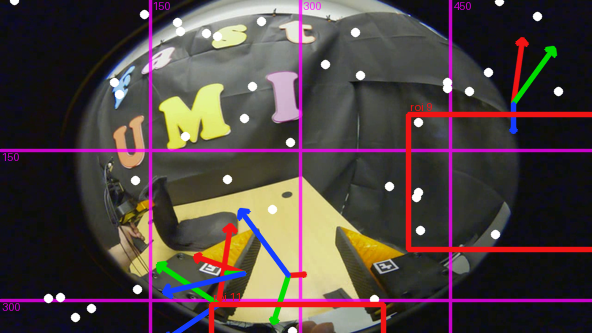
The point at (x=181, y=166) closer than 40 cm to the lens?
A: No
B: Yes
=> A
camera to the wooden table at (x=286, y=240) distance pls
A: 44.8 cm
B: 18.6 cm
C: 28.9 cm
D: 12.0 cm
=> A
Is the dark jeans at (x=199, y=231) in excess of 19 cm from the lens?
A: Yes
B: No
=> A
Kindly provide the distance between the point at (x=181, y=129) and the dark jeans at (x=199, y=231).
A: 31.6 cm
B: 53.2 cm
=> B
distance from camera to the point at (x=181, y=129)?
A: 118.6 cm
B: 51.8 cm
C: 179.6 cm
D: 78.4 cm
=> B
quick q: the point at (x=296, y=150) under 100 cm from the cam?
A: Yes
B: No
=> A
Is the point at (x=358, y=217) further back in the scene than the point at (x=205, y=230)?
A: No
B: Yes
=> B
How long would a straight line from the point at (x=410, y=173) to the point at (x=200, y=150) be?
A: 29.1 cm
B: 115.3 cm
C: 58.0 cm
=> B
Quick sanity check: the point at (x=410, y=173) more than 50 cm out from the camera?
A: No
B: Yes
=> B
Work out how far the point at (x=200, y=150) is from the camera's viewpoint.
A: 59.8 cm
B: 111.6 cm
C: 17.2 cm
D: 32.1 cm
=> A
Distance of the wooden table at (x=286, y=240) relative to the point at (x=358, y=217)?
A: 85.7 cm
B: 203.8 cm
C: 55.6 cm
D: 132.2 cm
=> A
